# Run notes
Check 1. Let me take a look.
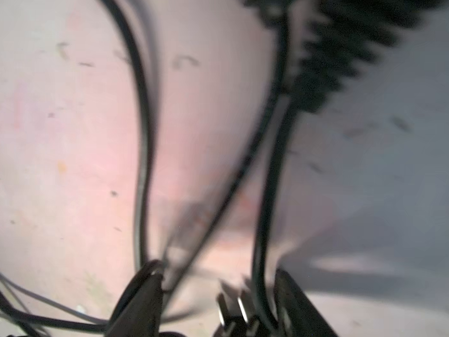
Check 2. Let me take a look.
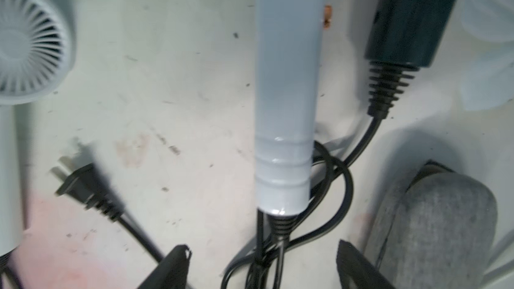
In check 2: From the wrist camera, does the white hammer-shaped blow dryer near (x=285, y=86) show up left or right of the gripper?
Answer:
right
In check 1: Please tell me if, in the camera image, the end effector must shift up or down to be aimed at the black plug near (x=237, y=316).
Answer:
down
